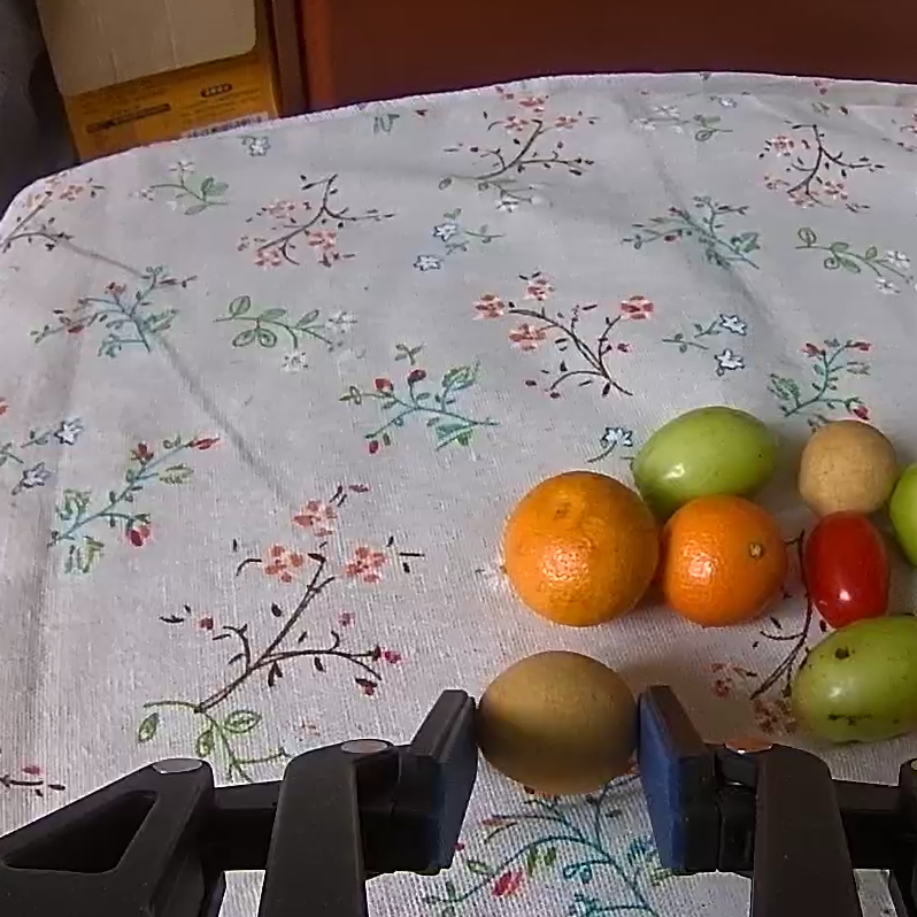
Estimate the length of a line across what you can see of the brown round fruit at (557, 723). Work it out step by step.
True size ≈ 2.6 cm
Edges: (557, 650), (557, 795)
Apparent size = 795 - 650 = 145 px
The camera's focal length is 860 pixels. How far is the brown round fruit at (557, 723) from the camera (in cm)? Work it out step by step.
Distance from the camera = focal length · true size / apparent size = 860 · 2.6 / 145 = 15.4 cm
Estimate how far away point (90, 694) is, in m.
0.17
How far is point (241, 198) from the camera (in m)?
0.30
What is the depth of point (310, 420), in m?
0.23
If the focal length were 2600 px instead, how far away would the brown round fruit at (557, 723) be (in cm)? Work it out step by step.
Distance from the camera = focal length · true size / apparent size = 2600 · 2.6 / 145 = 46.6 cm
